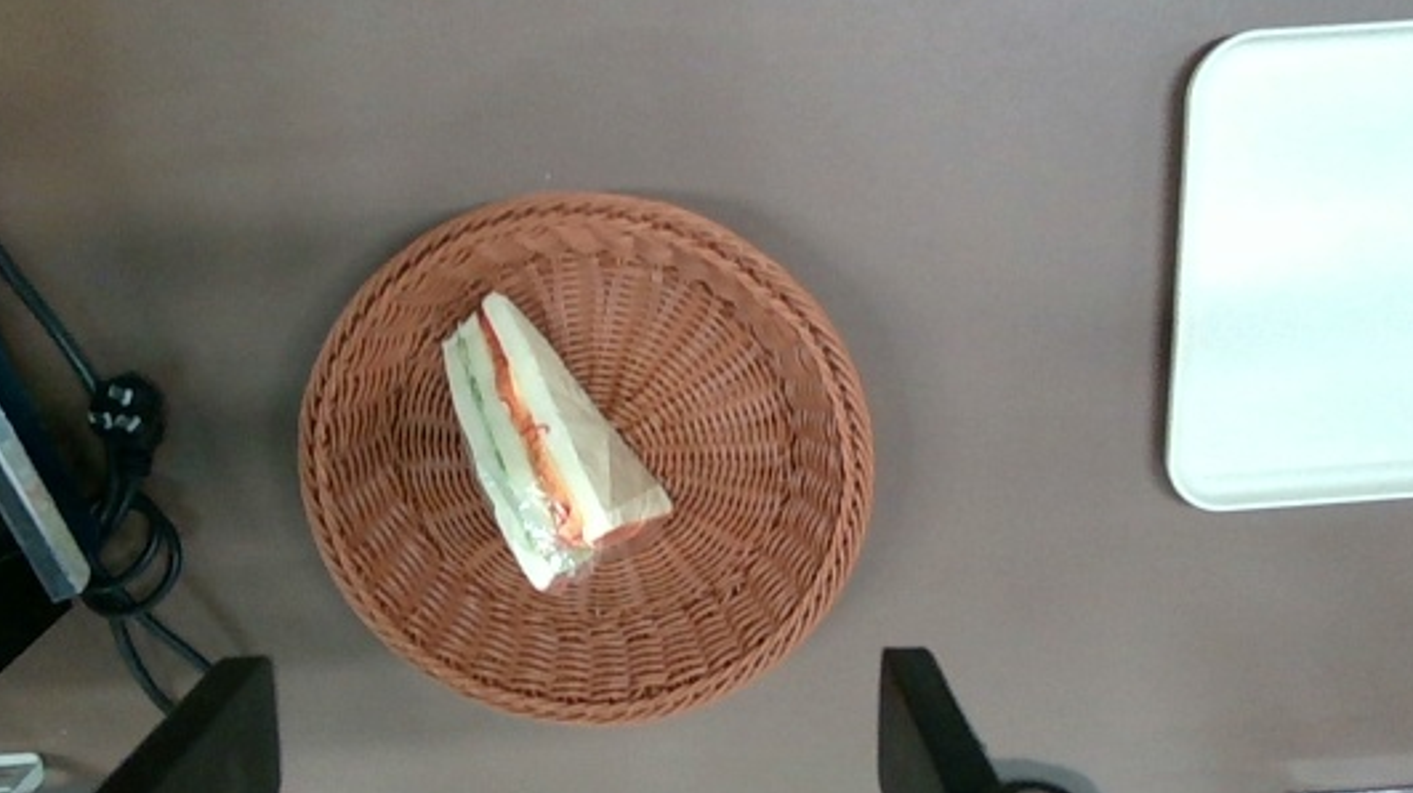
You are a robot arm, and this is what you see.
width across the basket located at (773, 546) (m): 0.290
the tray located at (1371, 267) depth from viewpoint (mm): 556
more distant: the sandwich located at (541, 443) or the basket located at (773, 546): basket
